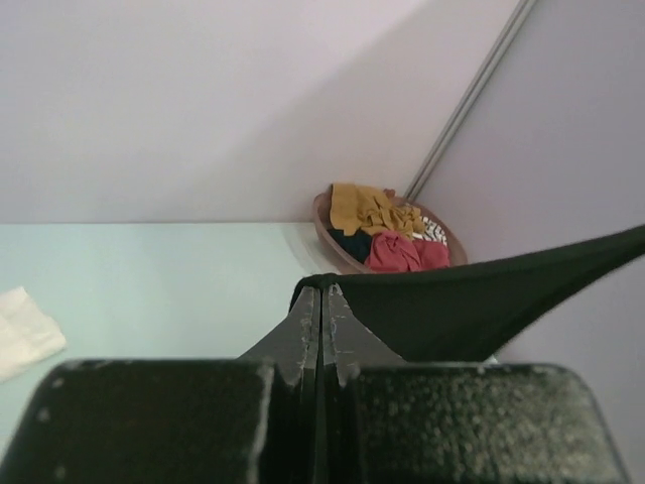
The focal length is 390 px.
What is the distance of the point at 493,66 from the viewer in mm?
972

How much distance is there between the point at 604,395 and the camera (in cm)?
82.0

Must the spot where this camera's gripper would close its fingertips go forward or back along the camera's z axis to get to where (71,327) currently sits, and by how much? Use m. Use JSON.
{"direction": "forward", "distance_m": 0.478}

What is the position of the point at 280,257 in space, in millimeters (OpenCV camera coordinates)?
(-108, 29, 942)

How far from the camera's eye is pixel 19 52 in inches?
22.05

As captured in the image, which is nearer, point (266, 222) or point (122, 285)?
point (122, 285)

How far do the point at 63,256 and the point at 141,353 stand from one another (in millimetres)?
252

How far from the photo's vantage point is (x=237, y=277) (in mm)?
842

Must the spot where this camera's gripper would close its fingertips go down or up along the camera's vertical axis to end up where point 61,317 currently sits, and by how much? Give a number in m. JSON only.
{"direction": "down", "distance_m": 0.099}

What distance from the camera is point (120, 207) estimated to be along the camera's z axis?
2.643ft

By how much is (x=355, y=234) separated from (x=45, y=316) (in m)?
0.68

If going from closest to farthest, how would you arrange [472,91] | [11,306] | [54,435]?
[54,435], [11,306], [472,91]

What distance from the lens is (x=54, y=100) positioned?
61.9 centimetres

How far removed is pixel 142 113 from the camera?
69.3 cm

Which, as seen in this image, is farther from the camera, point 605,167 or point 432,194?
point 432,194

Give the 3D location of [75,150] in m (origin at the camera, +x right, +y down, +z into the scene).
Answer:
(-0.442, -0.166, 0.687)

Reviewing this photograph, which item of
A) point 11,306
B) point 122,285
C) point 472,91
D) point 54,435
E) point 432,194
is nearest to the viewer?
point 54,435

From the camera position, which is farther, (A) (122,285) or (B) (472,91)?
(B) (472,91)

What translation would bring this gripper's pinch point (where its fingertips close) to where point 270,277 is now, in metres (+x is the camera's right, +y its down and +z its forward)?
(-0.121, 0.055, 0.730)

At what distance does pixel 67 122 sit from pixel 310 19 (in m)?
0.46

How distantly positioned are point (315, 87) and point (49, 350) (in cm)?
66.4

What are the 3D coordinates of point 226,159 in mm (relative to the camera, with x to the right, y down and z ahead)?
(-213, -182, 840)

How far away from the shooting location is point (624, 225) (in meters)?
0.77

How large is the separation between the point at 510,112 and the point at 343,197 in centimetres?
46.1

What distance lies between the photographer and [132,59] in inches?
24.72

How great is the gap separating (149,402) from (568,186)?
3.276 feet

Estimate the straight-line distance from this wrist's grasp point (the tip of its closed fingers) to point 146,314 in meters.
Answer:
0.64
